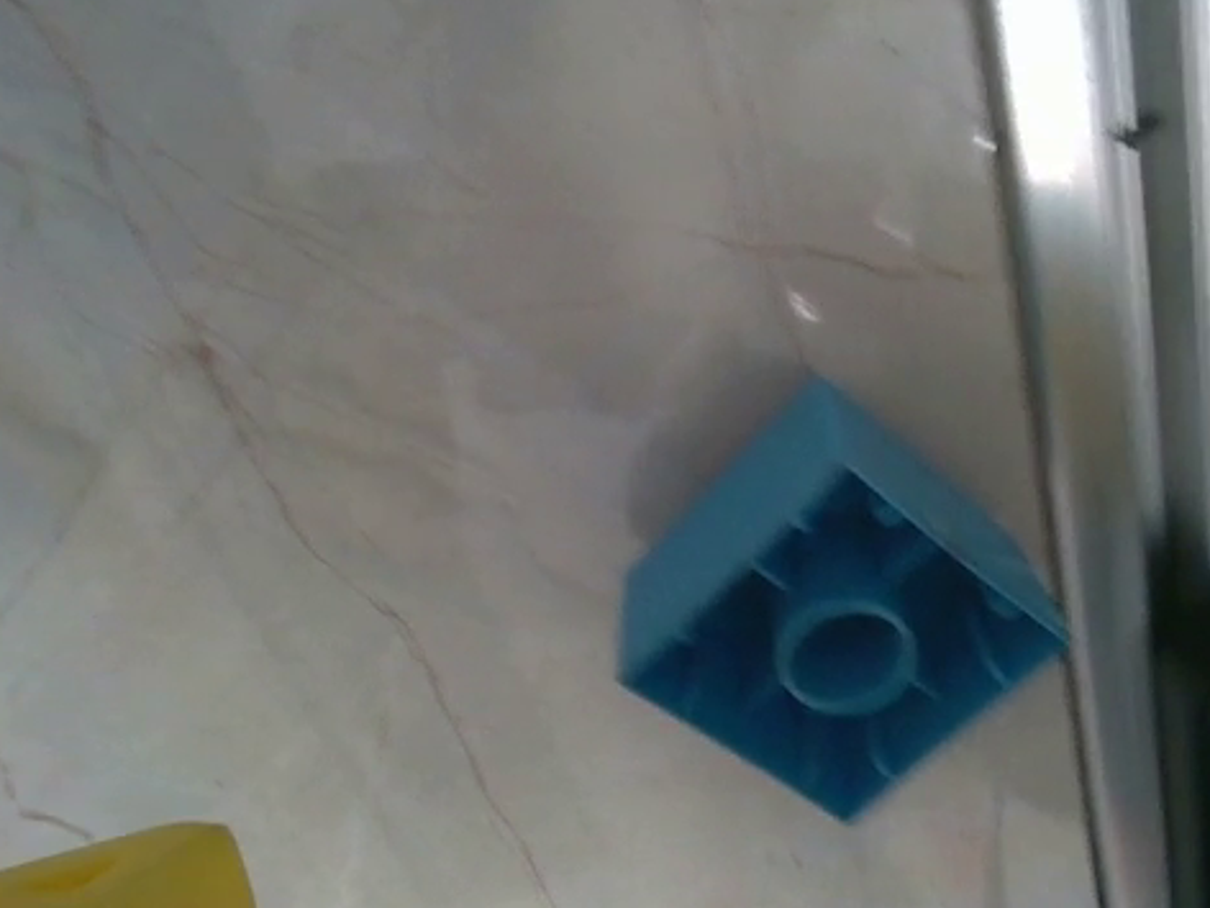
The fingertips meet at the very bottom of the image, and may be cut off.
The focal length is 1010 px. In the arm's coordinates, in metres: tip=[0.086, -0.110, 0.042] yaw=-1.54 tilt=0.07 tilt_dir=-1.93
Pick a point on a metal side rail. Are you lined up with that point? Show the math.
Metal side rail: pixel (1075, 386)
Spot straight below the gripper: (735, 770)
Gap right in the image ≈ 0.040 m
Gap up in the image ≈ 0.033 m
Image right, in the arm's axes = (cos(yaw), sin(yaw)) = (cos(-1.54), sin(-1.54)) = (0.031, -1.000)
Image up, in the arm's axes = (-sin(yaw), cos(yaw)) = (1.000, 0.031)
Move = gap right * image right + gap up * image up = 0.040 * (0.031, -1.000) + 0.033 * (1.000, 0.031) = (0.034, -0.039) m
Goal = tip + move = (0.086, -0.110) + (0.034, -0.039) = (0.120, -0.149) m
Distance to move = sqrt(0.034^2 + (-0.039)^2) = 0.052 m
Lined up (within 0.02 m)? 0.052 >= 0.02, so no
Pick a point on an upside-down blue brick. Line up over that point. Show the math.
Upside-down blue brick: pixel (844, 629)
Spot straight below the gripper: (735, 770)
Gap right in the image ≈ 0.011 m
Gap up in the image ≈ 0.015 m
Image right, in the arm's axes = (cos(yaw), sin(yaw)) = (cos(-1.54), sin(-1.54)) = (0.031, -1.000)
Image up, in the arm's axes = (-sin(yaw), cos(yaw)) = (1.000, 0.031)
Move = gap right * image right + gap up * image up = 0.011 * (0.031, -1.000) + 0.015 * (1.000, 0.031) = (0.015, -0.011) m
Goal = tip + move = (0.086, -0.110) + (0.015, -0.011) = (0.101, -0.121) m
Distance to move = sqrt(0.015^2 + (-0.011)^2) = 0.019 m
Lined up before moving (within 0.02 m)? 0.019 < 0.02, so yes
